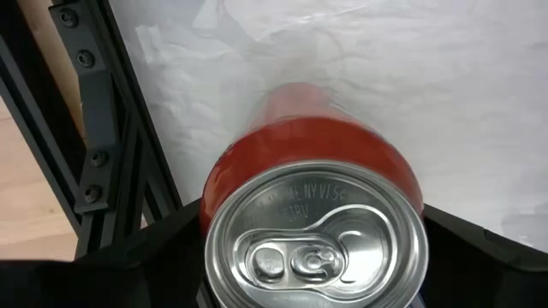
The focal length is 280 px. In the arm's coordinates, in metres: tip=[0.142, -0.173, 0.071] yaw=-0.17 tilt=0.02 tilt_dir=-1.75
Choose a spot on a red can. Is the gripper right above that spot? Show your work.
Red can: at (312, 231)
Spot straight below the gripper: (302, 205)
Offset right in the picture ~ 0.000 m
Offset up in the picture ~ 0.013 m, after correcting for the viewing angle (in raw pixels, the point is below the landing spot)
Picture right, in the arm's axes = (cos(yaw), sin(yaw)) = (cos(-0.17), sin(-0.17)) = (0.986, -0.169)
Picture up, in the arm's axes = (-sin(yaw), cos(yaw)) = (0.169, 0.986)
Move = offset right * picture right + offset up * picture up = 0.000 * (0.986, -0.169) + 0.013 * (0.169, 0.986) = (0.002, 0.013) m
Target = tip + move = (0.142, -0.173) + (0.002, 0.013) = (0.144, -0.160) m
Length of the move = sqrt(0.002**2 + 0.013**2) = 0.013 m
Lined up (within 0.02 m)? 0.013 < 0.02, so yes
